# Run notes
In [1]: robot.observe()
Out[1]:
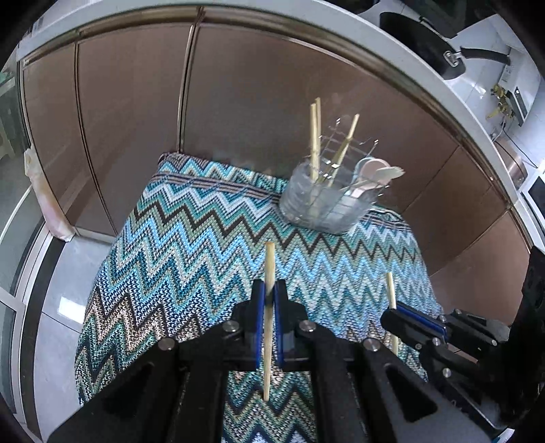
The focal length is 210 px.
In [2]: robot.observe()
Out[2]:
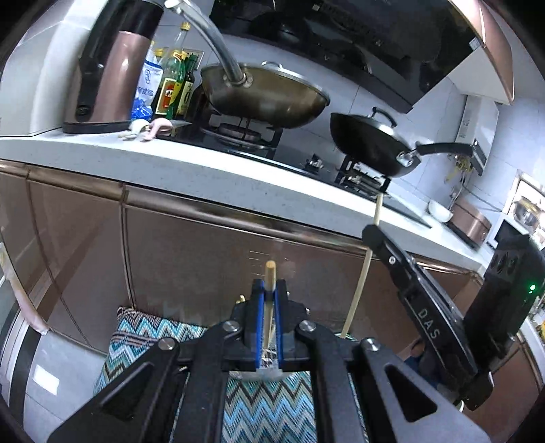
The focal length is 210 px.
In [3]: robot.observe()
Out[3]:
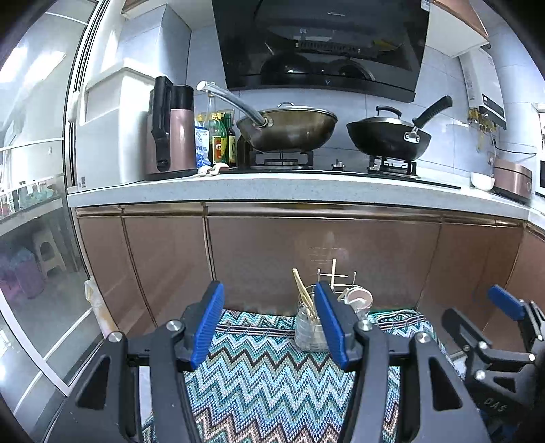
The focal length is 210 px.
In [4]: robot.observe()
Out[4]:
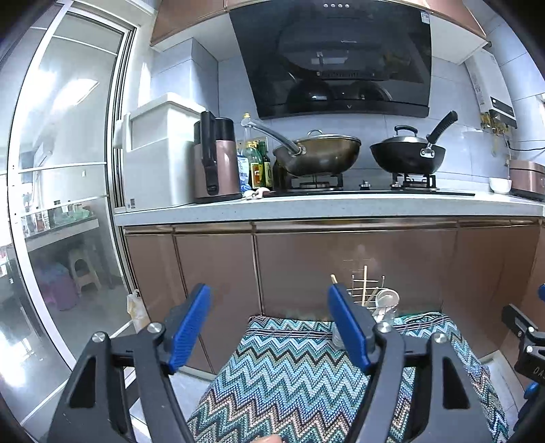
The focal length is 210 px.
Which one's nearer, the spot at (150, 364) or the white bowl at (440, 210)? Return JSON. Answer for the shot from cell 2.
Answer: {"answer": "spot at (150, 364)"}
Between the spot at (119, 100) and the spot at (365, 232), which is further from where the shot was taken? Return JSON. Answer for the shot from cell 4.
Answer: {"answer": "spot at (119, 100)"}
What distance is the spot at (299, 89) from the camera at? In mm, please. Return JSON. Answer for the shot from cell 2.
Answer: {"answer_mm": 338}
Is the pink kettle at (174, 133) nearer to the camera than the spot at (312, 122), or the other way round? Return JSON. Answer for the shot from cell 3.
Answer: {"answer": "pink kettle at (174, 133)"}
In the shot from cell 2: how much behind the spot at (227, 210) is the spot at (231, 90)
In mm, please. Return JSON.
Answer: {"answer_mm": 80}
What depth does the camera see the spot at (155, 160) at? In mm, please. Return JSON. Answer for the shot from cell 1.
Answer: {"answer_mm": 375}
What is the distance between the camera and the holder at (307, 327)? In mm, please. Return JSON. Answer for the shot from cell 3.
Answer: {"answer_mm": 366}
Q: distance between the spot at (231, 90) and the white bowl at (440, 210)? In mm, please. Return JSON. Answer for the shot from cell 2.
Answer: {"answer_mm": 1214}
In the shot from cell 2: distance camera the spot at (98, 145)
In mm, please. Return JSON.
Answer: {"answer_mm": 186}
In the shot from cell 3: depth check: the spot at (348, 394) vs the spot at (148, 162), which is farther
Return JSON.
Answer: {"answer": "spot at (148, 162)"}
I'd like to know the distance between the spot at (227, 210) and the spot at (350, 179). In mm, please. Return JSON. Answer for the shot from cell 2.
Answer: {"answer_mm": 304}
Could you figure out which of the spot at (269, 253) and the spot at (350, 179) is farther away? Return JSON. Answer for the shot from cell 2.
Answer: {"answer": "spot at (350, 179)"}
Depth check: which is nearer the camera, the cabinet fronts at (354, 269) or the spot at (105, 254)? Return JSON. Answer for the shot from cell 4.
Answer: {"answer": "cabinet fronts at (354, 269)"}
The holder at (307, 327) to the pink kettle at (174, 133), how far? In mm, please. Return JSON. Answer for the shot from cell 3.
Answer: {"answer_mm": 529}
